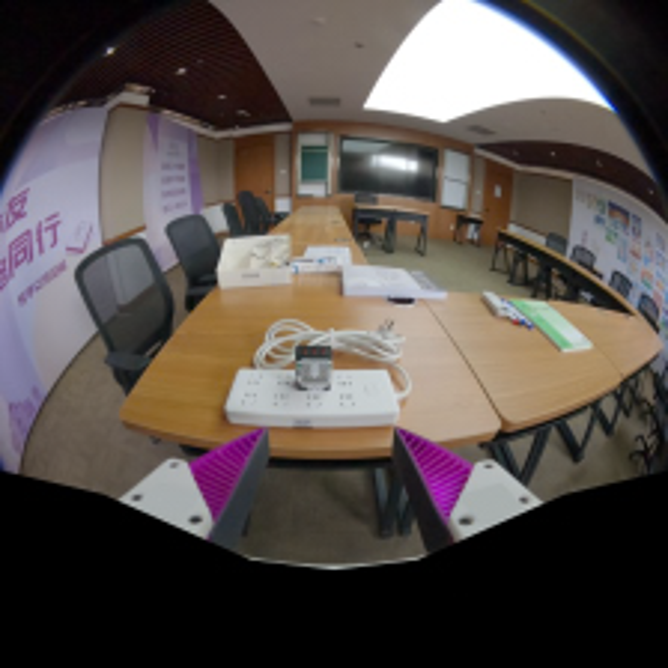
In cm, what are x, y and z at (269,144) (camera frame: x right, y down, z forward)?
(-141.9, -414.5, 449.6)

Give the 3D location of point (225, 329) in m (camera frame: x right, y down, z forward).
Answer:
(-0.228, -0.007, 0.514)

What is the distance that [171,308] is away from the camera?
1088 mm

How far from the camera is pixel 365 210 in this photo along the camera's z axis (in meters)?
3.673

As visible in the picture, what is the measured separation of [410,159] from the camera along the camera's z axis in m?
4.700

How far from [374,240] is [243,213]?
2.696 meters

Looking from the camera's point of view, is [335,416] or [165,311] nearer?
[335,416]

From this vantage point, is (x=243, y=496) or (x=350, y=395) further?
(x=350, y=395)

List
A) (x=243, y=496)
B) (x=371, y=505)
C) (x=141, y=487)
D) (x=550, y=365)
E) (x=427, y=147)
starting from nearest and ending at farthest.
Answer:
(x=141, y=487)
(x=243, y=496)
(x=550, y=365)
(x=371, y=505)
(x=427, y=147)

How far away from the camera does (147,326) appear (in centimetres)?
94.1

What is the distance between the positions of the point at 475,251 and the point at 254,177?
516.0 centimetres

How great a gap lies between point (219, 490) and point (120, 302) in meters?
1.100

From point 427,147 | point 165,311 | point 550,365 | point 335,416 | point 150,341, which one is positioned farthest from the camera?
point 427,147

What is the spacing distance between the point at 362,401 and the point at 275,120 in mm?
5912

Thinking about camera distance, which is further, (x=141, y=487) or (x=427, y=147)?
(x=427, y=147)

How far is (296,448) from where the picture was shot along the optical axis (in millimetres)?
288

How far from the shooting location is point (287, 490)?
3.006ft

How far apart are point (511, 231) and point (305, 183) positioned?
567.1 cm

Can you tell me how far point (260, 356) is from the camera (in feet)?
1.366

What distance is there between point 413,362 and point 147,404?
448 millimetres

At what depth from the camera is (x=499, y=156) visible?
4486 mm

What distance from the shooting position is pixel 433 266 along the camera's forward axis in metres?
3.584

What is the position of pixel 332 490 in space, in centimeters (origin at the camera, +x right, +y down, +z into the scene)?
(-0.8, 64.2, 92.5)
